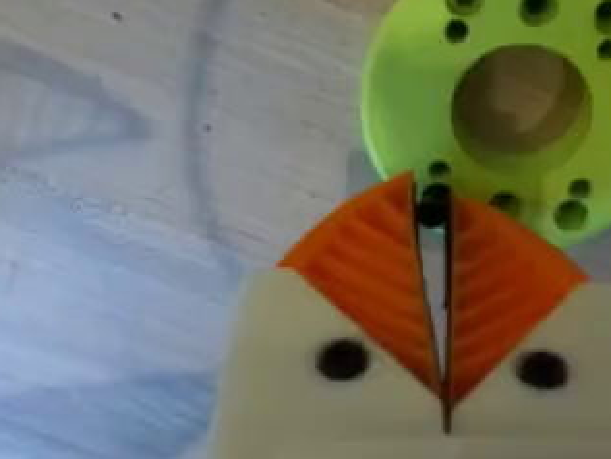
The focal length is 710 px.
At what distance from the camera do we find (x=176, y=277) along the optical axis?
0.255 metres

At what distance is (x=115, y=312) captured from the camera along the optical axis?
267 millimetres

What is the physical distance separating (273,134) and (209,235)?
0.043 metres

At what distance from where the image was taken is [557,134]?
0.197m

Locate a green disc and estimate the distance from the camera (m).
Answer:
(524,88), 0.196 m

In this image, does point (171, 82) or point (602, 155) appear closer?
point (602, 155)

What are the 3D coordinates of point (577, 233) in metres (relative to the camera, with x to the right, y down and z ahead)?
(0.082, 0.002, 0.205)

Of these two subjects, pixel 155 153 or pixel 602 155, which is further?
pixel 155 153

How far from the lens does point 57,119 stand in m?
0.237

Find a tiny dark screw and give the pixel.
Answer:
(432,204)

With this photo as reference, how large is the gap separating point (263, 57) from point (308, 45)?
1.4 cm

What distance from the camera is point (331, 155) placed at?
222 mm

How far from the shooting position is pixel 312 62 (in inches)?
8.25

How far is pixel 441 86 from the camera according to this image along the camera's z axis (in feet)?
0.661

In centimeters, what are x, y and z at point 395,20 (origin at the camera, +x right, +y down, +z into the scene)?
(2.5, -5.8, 19.2)

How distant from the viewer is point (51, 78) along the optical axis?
231 millimetres

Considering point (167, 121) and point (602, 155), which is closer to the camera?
point (602, 155)

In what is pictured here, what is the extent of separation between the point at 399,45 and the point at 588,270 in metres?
0.096

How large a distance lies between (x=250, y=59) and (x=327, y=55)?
23mm
